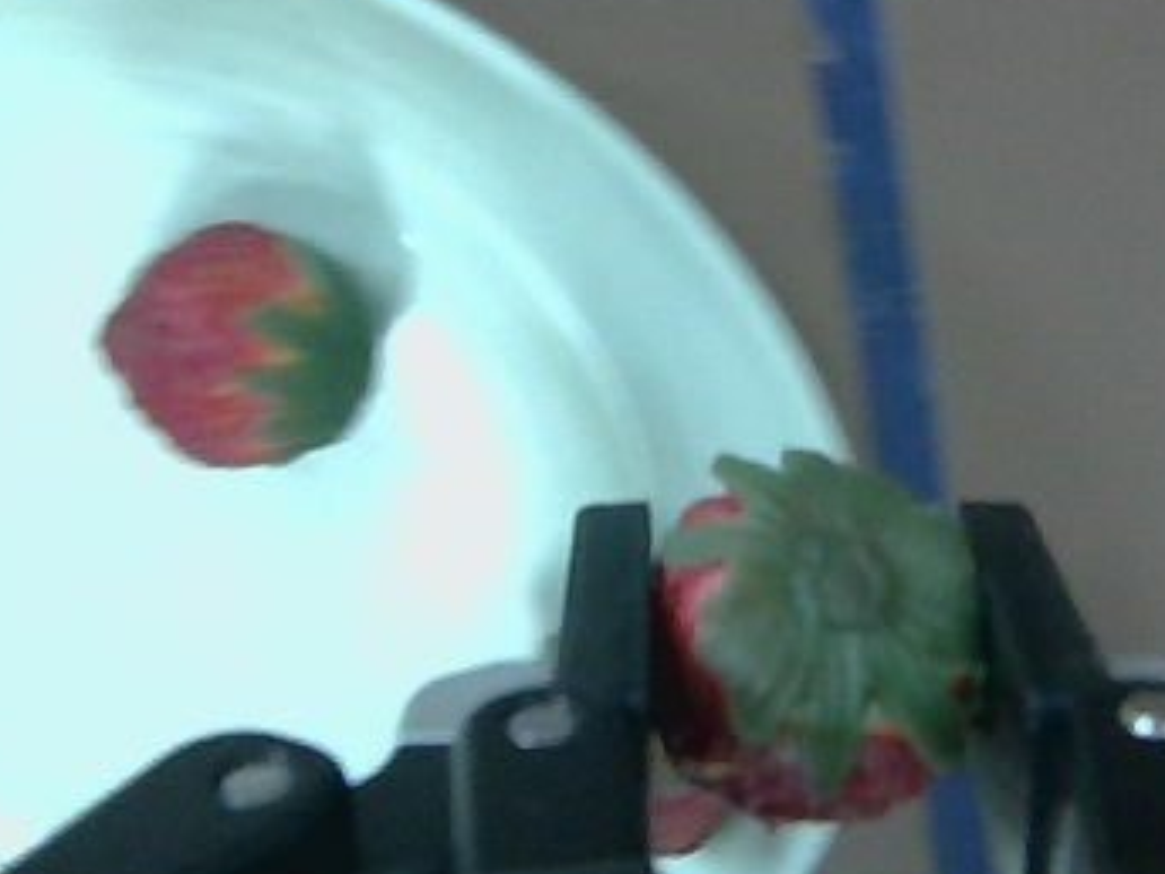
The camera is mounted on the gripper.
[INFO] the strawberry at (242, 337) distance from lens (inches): 7.7
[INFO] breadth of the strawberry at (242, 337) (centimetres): 3.2
